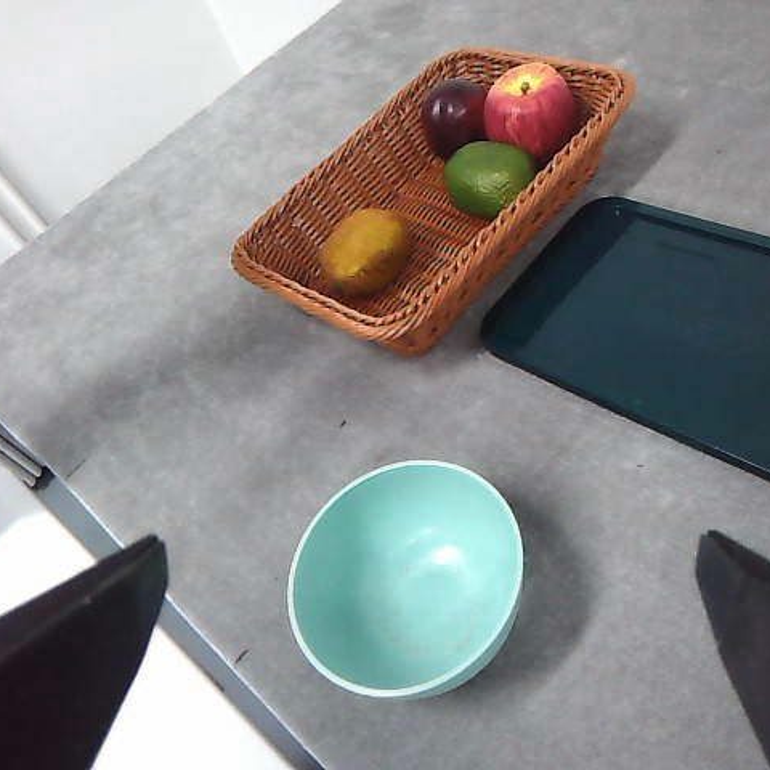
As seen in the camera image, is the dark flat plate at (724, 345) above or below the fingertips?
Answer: In the camera image, the dark flat plate at (724, 345) is above the fingertips.
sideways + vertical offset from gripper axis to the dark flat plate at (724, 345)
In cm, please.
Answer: Go 17.7 cm to the right and 6.6 cm down.
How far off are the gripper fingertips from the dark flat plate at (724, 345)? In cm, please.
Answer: It's 36.6 cm.
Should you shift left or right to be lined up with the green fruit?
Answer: Pretty sure it's right.
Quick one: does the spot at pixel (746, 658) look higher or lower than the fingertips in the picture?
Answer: The spot at pixel (746, 658) is lower in the picture.
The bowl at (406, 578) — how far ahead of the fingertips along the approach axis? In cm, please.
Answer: Roughly 22.9 cm.
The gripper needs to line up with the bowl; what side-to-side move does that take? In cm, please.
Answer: 1.4 cm to the left.
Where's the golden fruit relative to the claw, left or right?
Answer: Left for the golden fruit.
